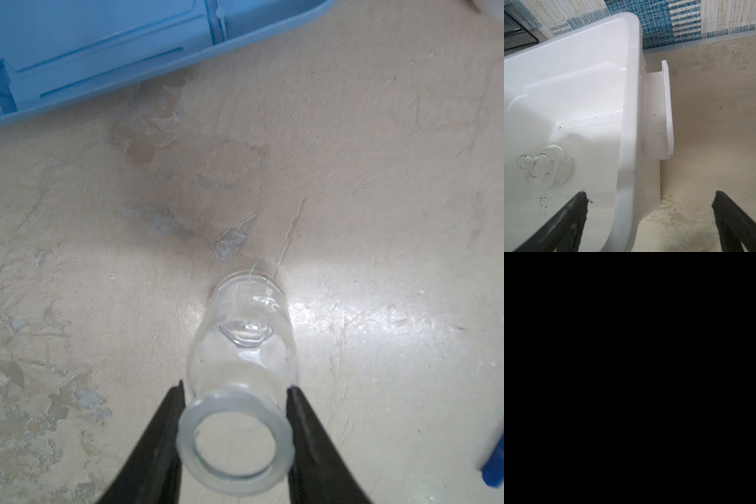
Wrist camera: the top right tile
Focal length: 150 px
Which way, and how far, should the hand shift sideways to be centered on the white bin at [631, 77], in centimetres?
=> Left by 1.6 centimetres
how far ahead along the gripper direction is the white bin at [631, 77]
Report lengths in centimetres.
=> Around 7.8 centimetres
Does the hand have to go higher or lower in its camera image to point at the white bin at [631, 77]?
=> Up
